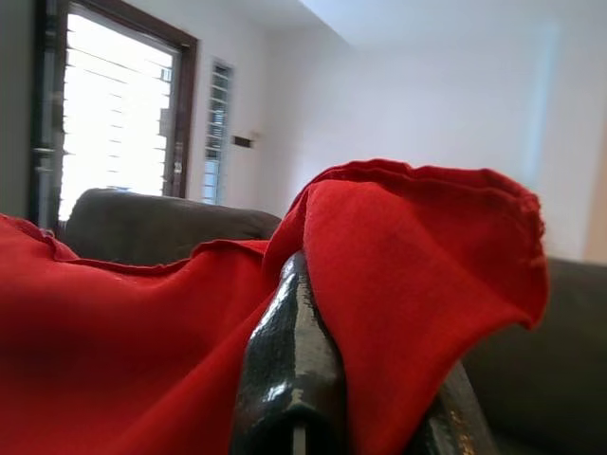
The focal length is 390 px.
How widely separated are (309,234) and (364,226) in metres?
0.012

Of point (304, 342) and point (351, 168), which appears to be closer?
point (304, 342)

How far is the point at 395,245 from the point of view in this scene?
0.220ft

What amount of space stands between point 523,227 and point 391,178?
0.095 feet

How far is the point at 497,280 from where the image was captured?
67mm

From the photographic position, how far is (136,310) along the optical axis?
102 mm

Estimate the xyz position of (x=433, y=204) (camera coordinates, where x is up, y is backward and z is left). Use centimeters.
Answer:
(0.4, -7.7, -2.6)

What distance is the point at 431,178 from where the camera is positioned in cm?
7.8

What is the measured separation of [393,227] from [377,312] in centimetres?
1.7

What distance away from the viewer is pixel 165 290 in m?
0.105

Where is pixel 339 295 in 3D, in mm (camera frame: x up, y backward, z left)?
(-12, -63, -6)

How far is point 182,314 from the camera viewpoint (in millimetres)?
102

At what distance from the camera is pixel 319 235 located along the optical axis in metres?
0.075

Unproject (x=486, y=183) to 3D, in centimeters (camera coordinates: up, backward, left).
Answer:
(0.7, -7.1, -3.4)

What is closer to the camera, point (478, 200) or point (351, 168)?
point (478, 200)

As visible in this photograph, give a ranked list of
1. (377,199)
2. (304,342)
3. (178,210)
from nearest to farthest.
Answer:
(304,342) < (377,199) < (178,210)

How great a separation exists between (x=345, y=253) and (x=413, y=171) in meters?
0.027

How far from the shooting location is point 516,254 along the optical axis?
6.6 cm

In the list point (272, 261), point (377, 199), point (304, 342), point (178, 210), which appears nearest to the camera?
point (304, 342)

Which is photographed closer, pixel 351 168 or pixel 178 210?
pixel 351 168

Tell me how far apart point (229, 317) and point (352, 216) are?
0.046 meters

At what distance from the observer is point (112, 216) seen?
0.903m
